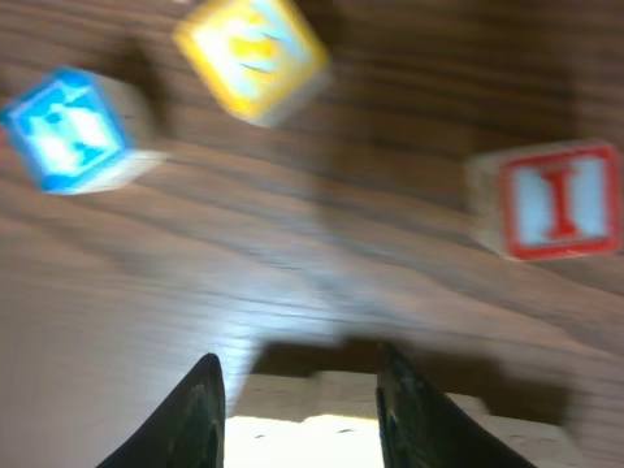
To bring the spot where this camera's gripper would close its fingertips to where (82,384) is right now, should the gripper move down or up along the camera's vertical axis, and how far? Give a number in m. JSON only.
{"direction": "down", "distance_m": 0.031}

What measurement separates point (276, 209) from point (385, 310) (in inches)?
2.17

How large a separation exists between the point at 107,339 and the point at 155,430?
130mm

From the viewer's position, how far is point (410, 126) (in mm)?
148

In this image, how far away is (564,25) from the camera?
139 mm

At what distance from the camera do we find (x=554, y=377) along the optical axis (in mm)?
158

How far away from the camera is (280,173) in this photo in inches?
6.09

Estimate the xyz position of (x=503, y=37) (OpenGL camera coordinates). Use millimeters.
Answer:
(63, 65, -141)

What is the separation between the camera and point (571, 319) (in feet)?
0.504

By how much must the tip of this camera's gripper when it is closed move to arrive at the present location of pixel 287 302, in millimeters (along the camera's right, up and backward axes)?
(-4, 8, -68)

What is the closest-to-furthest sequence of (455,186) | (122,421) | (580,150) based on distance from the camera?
(580,150), (455,186), (122,421)

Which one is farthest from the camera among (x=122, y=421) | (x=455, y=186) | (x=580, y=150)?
(x=122, y=421)

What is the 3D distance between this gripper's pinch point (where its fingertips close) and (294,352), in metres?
0.072

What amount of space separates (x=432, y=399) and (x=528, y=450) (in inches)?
4.39

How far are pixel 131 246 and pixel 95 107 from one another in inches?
2.33

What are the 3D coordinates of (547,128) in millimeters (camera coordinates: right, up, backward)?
(78, 35, -144)

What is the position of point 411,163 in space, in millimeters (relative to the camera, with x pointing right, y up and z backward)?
(35, 25, -150)

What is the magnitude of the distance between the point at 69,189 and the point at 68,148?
13 mm

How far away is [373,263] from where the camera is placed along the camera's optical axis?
157mm

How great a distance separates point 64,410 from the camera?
0.592 feet

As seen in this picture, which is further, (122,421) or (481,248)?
(122,421)

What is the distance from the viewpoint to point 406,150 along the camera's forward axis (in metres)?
0.149

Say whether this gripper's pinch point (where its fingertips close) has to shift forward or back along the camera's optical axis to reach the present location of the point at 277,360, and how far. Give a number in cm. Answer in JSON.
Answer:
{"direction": "forward", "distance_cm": 7.2}

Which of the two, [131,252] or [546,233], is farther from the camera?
[131,252]

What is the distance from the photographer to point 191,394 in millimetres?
70

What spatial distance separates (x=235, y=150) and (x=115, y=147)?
1.69 inches

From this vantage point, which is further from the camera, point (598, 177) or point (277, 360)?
point (277, 360)
